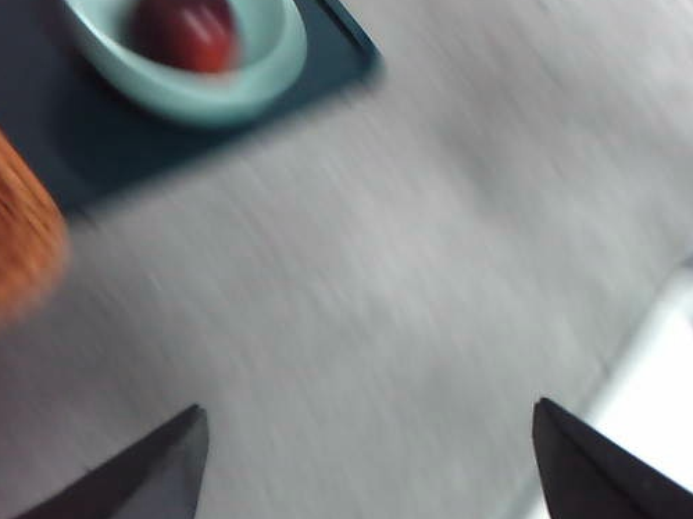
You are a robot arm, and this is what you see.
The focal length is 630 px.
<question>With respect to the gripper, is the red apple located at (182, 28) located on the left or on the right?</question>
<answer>left</answer>
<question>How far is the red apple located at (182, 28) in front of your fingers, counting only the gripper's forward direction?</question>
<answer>242 millimetres</answer>
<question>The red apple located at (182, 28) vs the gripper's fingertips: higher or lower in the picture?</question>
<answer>higher</answer>
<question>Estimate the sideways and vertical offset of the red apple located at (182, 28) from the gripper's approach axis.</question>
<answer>99 millimetres left and 73 millimetres up</answer>
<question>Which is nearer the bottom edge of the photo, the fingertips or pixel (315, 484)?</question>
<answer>pixel (315, 484)</answer>
